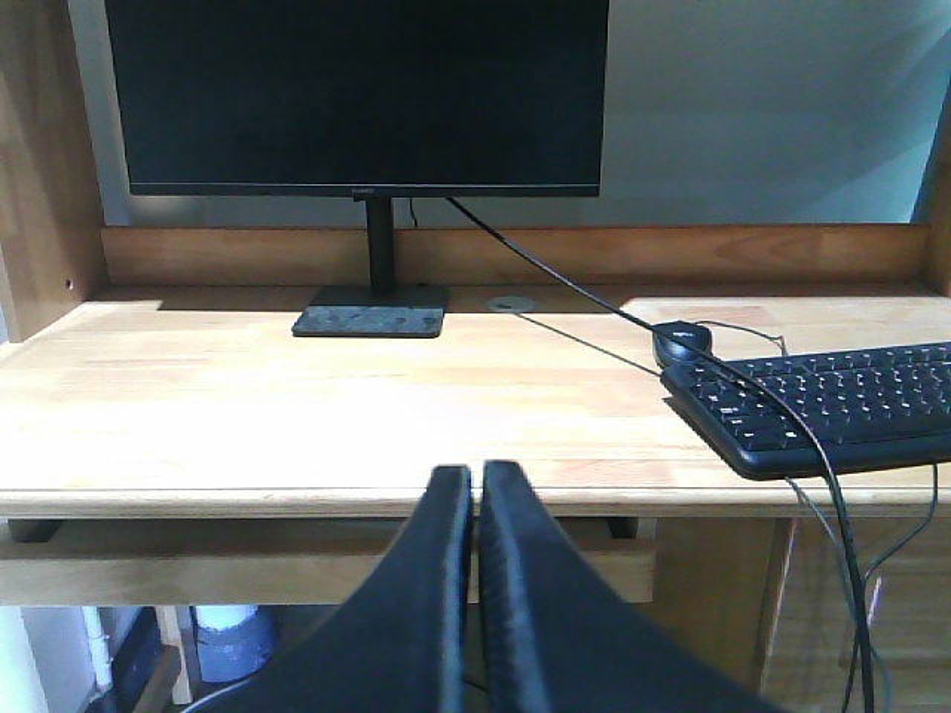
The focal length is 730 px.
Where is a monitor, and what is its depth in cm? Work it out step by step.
Location: (358, 97)
Edge pixels: (125, 168), (599, 168)
Size in the image = 599 − 125 = 474 px
Actual size ≈ 53.6 cm
Depth = focal length × actual size / size in the image = 730 × 53.6 / 474 = 82.5 cm
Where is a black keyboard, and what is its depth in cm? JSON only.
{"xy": [832, 409], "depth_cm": 62.6}
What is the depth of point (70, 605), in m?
0.601
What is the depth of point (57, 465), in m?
0.591
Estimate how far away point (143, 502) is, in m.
0.554
